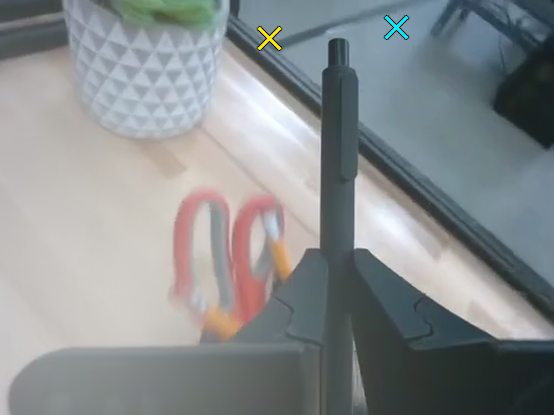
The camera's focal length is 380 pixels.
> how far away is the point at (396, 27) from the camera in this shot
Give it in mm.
2311 millimeters
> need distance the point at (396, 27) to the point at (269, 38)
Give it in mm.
946 millimeters
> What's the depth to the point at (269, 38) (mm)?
1882 millimeters
